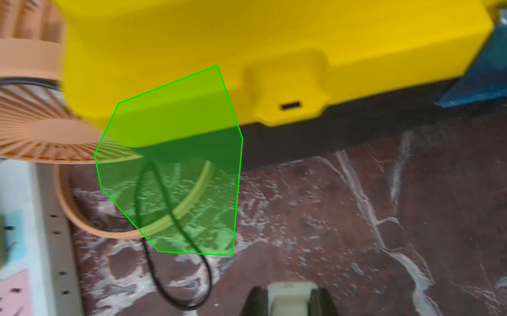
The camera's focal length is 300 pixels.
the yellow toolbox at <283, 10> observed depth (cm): 8.4
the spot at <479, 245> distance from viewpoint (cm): 20.2
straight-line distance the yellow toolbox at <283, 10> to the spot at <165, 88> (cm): 4.4
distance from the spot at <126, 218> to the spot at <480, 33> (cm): 26.1
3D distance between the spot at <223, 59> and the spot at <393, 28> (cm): 5.6
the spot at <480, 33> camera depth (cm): 8.6
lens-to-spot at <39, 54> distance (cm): 14.2
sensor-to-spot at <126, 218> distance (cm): 26.1
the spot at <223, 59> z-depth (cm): 9.5
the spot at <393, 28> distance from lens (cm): 8.9
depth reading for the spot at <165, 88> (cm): 9.8
